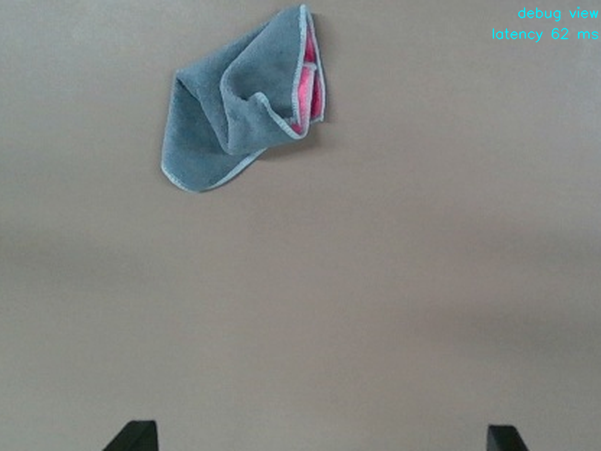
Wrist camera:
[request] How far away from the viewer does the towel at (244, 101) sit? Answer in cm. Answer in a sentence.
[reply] The distance from the camera to the towel at (244, 101) comes out to 46.6 centimeters.
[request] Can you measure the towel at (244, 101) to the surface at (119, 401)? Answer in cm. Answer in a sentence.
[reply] The segment joining the towel at (244, 101) and the surface at (119, 401) has a length of 37.6 centimeters.
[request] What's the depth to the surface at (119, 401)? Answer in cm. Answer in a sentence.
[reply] The camera sees the surface at (119, 401) at a depth of 64.0 centimeters.
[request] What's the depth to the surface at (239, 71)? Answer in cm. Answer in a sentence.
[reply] From where the picture was taken, the surface at (239, 71) is about 48.6 centimeters away.
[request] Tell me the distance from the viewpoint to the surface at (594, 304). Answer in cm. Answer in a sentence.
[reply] The photo places the surface at (594, 304) at a depth of 55.8 centimeters.
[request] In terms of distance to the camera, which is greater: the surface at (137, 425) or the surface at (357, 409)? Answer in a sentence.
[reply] Of the surface at (137, 425) and the surface at (357, 409), the one with the larger depth is the surface at (357, 409).
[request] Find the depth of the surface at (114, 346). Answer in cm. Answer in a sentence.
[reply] In camera coordinates, the surface at (114, 346) has a depth of 62.5 centimeters.
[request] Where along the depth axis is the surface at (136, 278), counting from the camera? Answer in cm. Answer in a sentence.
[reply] Measured from the camera, the surface at (136, 278) is 60.3 centimeters away.
